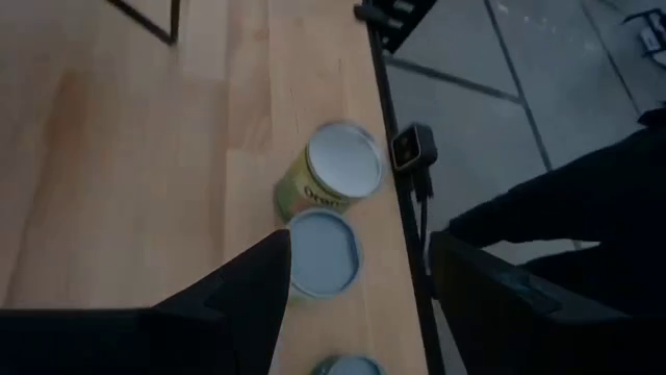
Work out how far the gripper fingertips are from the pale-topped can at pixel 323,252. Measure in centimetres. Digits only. 14.4
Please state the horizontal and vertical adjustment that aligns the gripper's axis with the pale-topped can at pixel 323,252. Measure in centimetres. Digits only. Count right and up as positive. (-2.0, -7.3)
